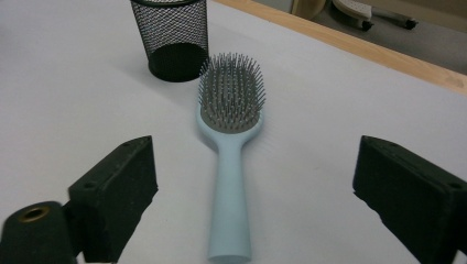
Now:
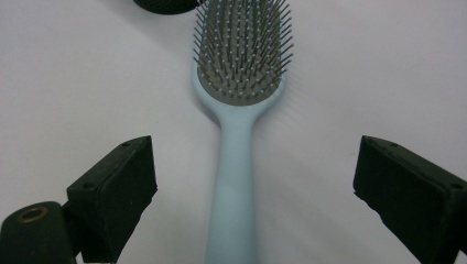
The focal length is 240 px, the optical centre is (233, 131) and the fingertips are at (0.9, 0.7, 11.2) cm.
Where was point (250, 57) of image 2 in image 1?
[237, 99]
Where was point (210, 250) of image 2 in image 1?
[212, 243]
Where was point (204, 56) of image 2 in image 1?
[206, 99]
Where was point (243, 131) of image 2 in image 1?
[235, 151]
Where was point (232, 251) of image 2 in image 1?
[230, 237]
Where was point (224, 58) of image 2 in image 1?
[219, 100]
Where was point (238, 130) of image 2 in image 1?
[230, 151]
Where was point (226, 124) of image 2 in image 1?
[221, 147]
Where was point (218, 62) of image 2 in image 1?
[215, 102]
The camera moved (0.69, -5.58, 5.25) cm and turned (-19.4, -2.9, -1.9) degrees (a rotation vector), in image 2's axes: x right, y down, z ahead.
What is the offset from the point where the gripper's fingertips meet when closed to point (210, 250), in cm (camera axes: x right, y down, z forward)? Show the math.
Match in image 1: (212, 243)
Lens distortion: small
Corrected for the turn = (212, 243) rotated by (19.4, 2.9, 1.9) degrees = (224, 154)
Parallax in y = 154 - 250 = -96 px
Pixels from centre = 154 - 131 = 23 px
Depth = (focal length * move down - pixels from centre * move ahead) / parallax = (240 * (-5.58) - 23 * 5.25) / (-96) = (-1339.2 - 120.75) / (-96) = -1459.95 / (-96) = 15.2 cm
Right of the camera = (x - centre x) * depth / focal length = (210 - 233) * 15.2 / 240 = -1.5 cm
Down from the camera = (y - centre y) * depth / focal length = (250 - 131) * 15.2 / 240 = 7.5 cm
From the fingertips = (right, down, depth) - fingertips = (-1.5, 7.5, 15.2) - (0.9, 0.7, 11.2) = (-2.4, 6.8, 4.0) cm
Between the fingers? no
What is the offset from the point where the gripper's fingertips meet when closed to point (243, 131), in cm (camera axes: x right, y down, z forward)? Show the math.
Match in image 1: (235, 151)
Lens distortion: small
Corrected for the turn = (235, 151) rotated by (19.4, 2.9, 1.9) degrees = (248, 69)
Parallax in y = 69 - 131 = -62 px
Pixels from centre = 69 - 131 = -62 px
Depth = (focal length * move down - pixels from centre * move ahead) / parallax = (240 * (-5.58) - (-62) * 5.25) / (-62) = (-1339.2 - (-325.5)) / (-62) = -1013.7 / (-62) = 16.4 cm
Right of the camera = (x - centre x) * depth / focal length = (243 - 233) * 16.4 / 240 = 0.7 cm
Down from the camera = (y - centre y) * depth / focal length = (131 - 131) * 16.4 / 240 = 0.0 cm
From the fingertips = (right, down, depth) - fingertips = (0.7, 0.0, 16.4) - (0.9, 0.7, 11.2) = (-0.2, -0.7, 5.2) cm
Between the fingers? no
